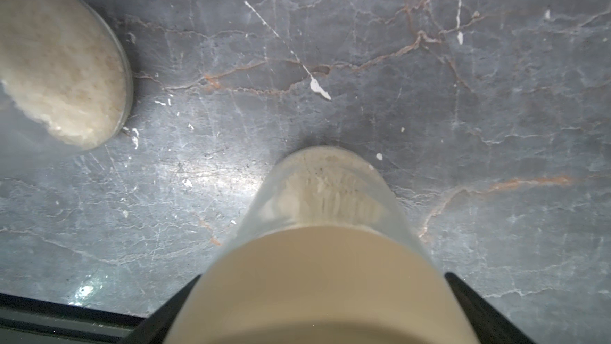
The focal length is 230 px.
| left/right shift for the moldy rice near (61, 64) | Left 0.116 metres |
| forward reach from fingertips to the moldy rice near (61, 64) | 0.043 metres |
